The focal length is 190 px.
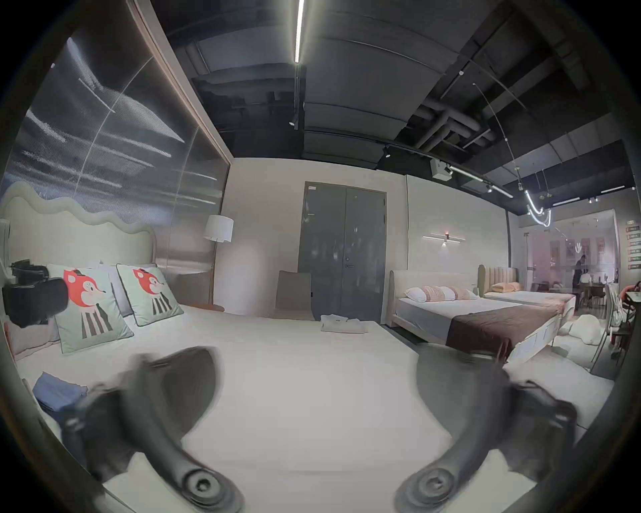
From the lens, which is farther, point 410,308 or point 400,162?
point 400,162

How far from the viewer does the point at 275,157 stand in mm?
3036

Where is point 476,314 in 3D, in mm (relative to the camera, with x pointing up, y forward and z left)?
(-592, 1476, -1619)

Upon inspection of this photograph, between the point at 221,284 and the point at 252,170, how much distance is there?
78.77 inches

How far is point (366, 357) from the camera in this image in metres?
0.784

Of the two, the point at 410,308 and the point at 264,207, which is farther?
the point at 264,207

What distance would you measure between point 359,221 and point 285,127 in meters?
2.303

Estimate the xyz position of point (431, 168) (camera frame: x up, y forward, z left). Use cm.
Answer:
(188.4, 330.7, -235.6)

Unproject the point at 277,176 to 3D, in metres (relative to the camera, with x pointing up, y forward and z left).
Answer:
(1.380, 3.010, 0.727)

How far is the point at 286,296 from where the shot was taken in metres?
2.025

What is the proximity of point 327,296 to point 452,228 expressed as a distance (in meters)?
2.868

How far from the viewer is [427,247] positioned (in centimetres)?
318.0

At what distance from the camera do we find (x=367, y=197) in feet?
10.293

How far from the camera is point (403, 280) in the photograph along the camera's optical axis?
289.7 centimetres

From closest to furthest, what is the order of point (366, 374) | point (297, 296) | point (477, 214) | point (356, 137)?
point (366, 374) < point (297, 296) < point (356, 137) < point (477, 214)

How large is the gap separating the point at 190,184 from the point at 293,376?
7.800 feet

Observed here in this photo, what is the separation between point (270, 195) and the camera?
298.2 cm

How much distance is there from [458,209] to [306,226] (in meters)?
3.248

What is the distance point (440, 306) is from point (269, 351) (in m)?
2.165

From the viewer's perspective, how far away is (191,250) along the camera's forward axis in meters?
2.106

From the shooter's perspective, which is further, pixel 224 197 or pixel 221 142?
pixel 224 197

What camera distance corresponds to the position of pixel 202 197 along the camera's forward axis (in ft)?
7.299

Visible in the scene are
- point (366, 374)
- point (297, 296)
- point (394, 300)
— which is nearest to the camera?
point (366, 374)
